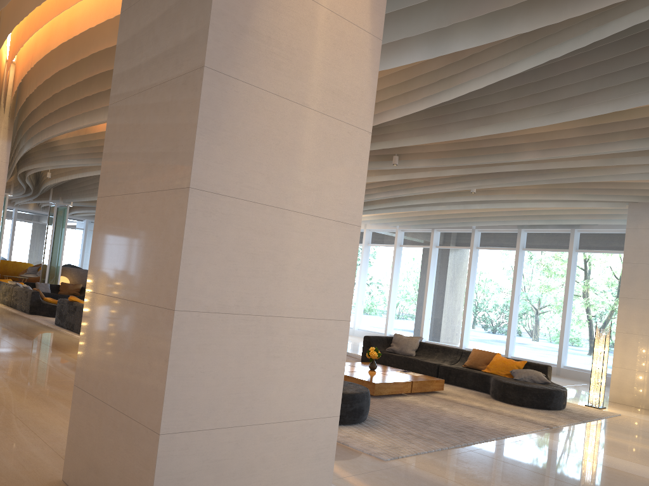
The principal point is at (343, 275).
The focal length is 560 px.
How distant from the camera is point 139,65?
3448 millimetres

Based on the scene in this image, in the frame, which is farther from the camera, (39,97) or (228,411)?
(39,97)

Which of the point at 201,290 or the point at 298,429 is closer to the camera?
the point at 201,290

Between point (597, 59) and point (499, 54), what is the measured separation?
1.03 metres

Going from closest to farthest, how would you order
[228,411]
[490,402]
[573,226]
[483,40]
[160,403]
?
[160,403] < [228,411] < [483,40] < [490,402] < [573,226]

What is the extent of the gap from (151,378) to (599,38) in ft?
12.7

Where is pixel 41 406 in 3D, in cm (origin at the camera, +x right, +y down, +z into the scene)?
(-292, 127, 542)

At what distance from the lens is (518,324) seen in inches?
565

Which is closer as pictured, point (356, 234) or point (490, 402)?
point (356, 234)

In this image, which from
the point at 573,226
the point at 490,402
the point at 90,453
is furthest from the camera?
the point at 573,226

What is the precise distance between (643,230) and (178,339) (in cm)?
943

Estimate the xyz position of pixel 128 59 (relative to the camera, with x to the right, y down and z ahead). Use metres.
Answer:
(-1.38, -1.38, 3.59)

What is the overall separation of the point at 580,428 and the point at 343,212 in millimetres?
5451

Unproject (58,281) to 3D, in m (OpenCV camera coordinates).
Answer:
(-10.46, 0.22, 20.60)

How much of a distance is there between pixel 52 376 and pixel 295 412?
15.7ft

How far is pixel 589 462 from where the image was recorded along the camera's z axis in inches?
222

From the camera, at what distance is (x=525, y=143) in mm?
7567

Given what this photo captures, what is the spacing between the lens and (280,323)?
10.8ft

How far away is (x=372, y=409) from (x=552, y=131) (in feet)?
13.9

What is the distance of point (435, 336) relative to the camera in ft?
53.0

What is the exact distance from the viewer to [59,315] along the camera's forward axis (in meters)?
11.7

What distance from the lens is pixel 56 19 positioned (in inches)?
265

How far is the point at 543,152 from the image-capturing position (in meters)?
7.48
